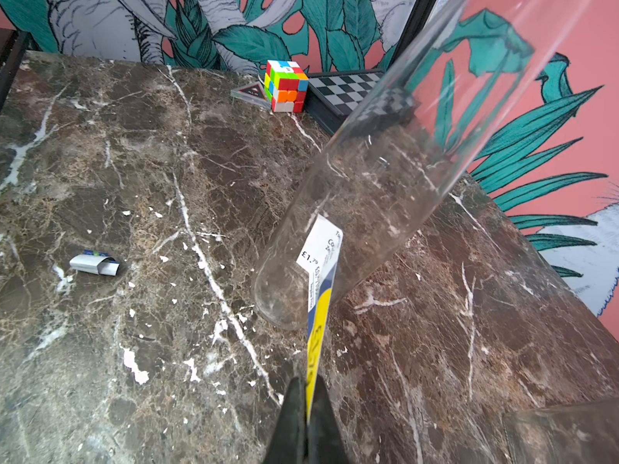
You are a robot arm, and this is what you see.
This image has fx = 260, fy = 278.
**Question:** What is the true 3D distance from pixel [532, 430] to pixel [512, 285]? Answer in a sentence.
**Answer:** The actual distance between pixel [532, 430] and pixel [512, 285] is close to 17.1 cm.

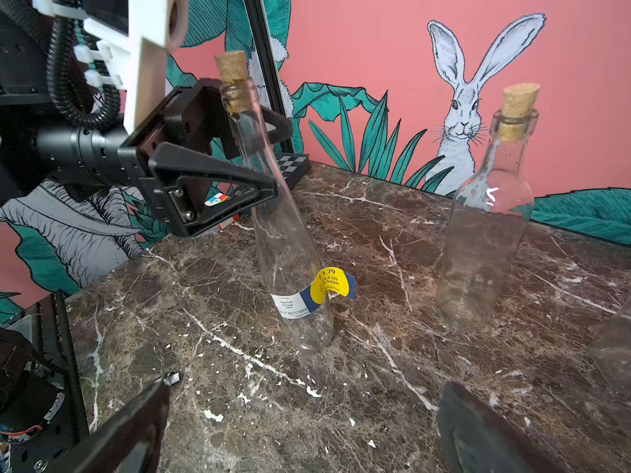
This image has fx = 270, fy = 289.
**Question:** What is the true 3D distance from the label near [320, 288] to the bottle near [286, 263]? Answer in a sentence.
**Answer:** The actual distance between the label near [320, 288] and the bottle near [286, 263] is close to 5.6 cm.

